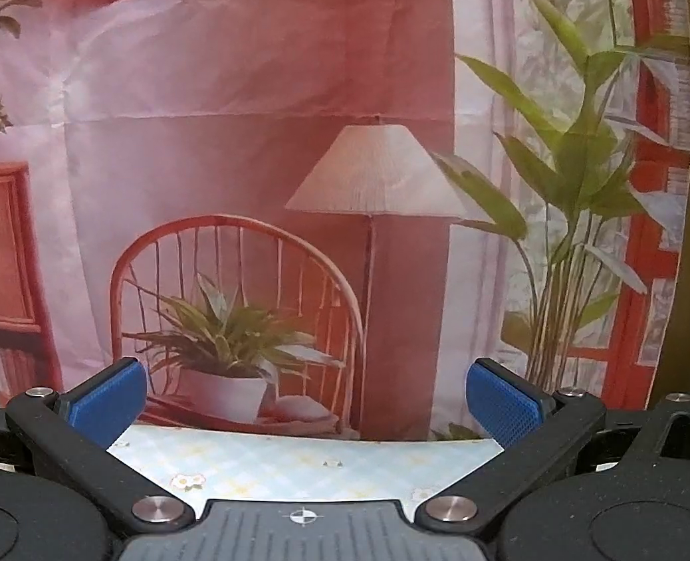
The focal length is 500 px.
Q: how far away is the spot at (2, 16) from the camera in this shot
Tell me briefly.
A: Around 54.8 cm.
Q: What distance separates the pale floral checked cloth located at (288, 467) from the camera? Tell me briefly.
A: The camera is 60.7 cm from the pale floral checked cloth located at (288, 467).
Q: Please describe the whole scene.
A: A black gripper with blue pads is open above a pale checked cloth with a floral pattern. Behind it hangs a creased printed backdrop showing a room with a reddish wall, a chair, a lamp and leafy plants. Nothing is held between the gripper's fingers.
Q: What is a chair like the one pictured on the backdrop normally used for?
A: It is normally used for sitting on.
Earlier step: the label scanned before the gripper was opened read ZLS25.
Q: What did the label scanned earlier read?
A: ZLS25
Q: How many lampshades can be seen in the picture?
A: There is one lampshade.
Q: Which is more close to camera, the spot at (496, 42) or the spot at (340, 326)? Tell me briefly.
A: It looks like the spot at (496, 42) is nearer.
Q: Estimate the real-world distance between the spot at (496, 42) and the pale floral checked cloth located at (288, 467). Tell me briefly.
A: Estimated: 60.0 cm.
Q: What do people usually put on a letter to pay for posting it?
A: A postage stamp
